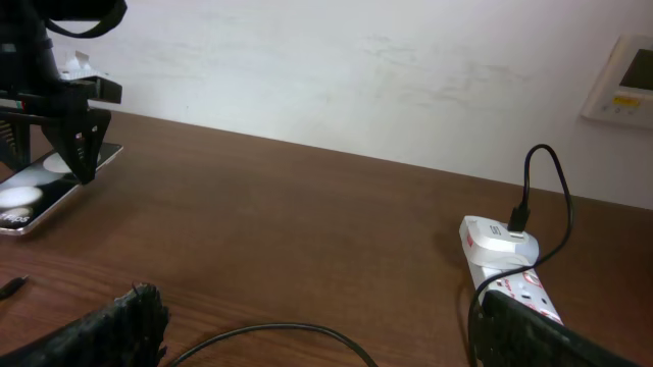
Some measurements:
Distance from the jaw tips to the phone along the approach axis in millimeters? -> 219 mm
Checking alignment with the phone: does the arm go left or right? -> Left
